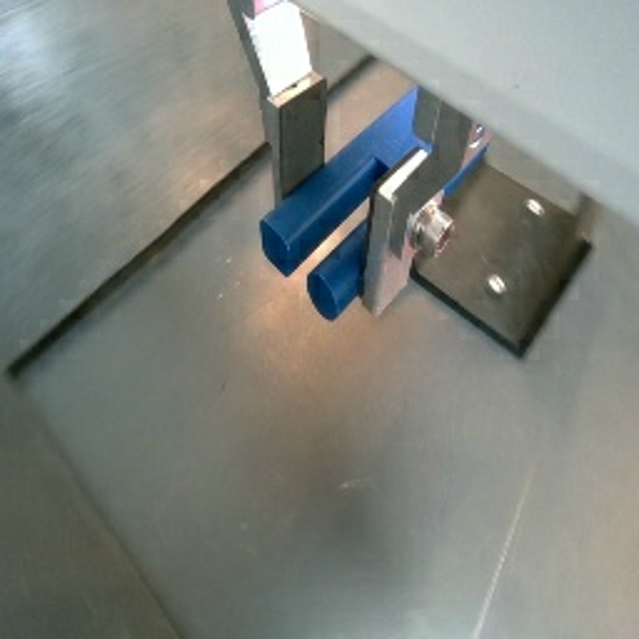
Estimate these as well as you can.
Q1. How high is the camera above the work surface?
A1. 7.9 in.

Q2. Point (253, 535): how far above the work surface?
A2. 0.0 in.

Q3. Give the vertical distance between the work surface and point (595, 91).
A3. 6.8 in.

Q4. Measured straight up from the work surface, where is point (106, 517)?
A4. 0.0 in.

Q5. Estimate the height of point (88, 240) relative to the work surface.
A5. 1.0 in.

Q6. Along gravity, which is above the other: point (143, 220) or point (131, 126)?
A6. Point (131, 126).

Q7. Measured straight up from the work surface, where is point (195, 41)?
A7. 2.4 in.

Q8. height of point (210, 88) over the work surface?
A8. 1.7 in.

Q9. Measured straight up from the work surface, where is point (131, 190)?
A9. 1.2 in.

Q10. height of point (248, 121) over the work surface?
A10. 0.9 in.

